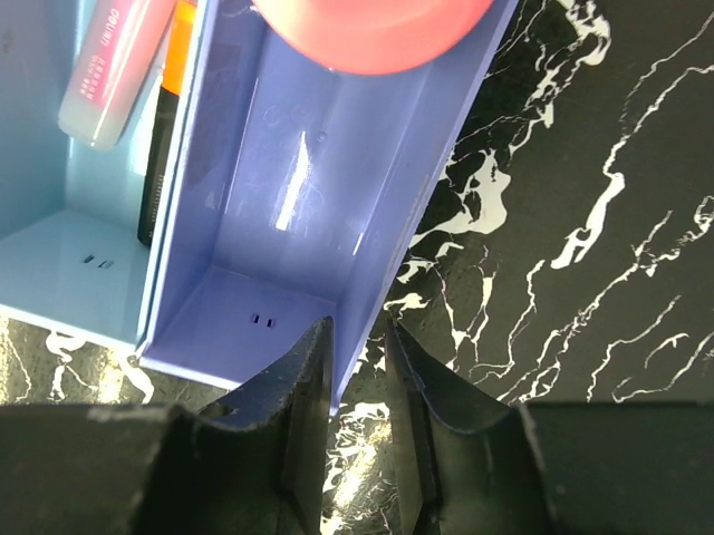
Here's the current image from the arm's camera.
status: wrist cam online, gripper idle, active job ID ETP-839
- how far away is the surface at x=271, y=438 from the camera in this shot
Report lengths in mm.
- Around 58 millimetres
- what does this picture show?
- A black gripper is over a purple bin holding a round pink object, next to a light blue bin with two pen-like items, on a dark marble-patterned surface.
- Depth of the table seen at x=580, y=223 from the viewer? Report lengths in mm.
- Around 208 millimetres
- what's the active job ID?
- The active job ID is ETP-839.
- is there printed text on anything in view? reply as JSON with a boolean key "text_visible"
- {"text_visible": true}
- The purple bin seen at x=291, y=190 — depth? Report lengths in mm.
- Around 201 millimetres
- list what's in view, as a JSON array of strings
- ["light blue bin", "purple bin", "round pink object", "pink tube with printed text", "black marker-like item with orange end", "black gripper fingers", "dark marble-patterned surface"]
- What distance separates the surface at x=28, y=297 from the purple bin seen at x=291, y=190? Report lengths in mm.
- Around 109 millimetres
